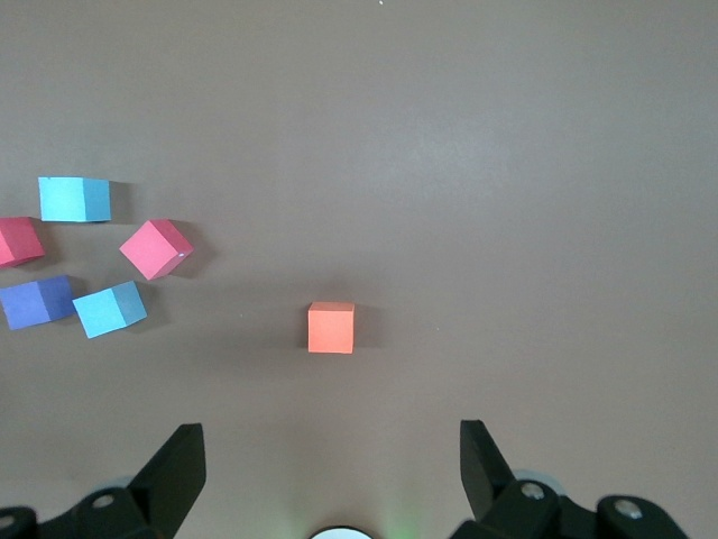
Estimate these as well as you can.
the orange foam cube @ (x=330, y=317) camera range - 59.9 centimeters
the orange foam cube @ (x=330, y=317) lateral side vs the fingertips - left
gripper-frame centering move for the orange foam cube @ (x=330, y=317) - 2.8 centimeters left; 5.4 centimeters down
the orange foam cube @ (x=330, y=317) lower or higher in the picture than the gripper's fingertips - higher
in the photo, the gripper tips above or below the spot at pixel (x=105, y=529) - above
